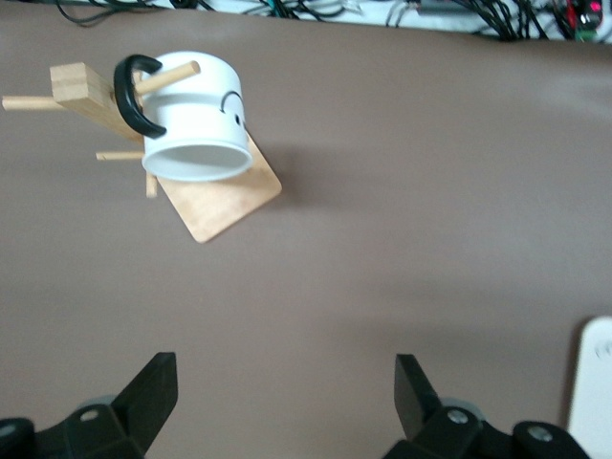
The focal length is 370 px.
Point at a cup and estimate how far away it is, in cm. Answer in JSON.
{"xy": [189, 121], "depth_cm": 29.3}
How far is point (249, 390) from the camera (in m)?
0.576
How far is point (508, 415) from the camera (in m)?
0.554
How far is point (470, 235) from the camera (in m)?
0.567
